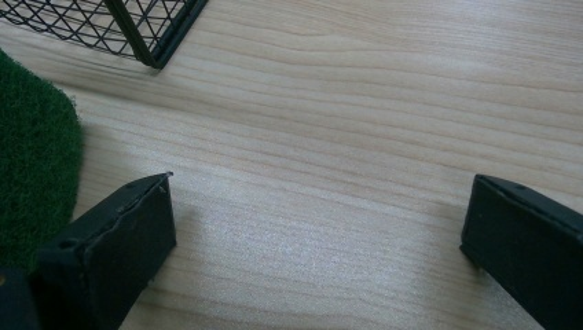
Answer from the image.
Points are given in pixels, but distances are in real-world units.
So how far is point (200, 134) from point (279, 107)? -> approx. 3.3 centimeters
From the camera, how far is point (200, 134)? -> approx. 11.4 centimeters
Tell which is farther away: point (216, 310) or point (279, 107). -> point (279, 107)
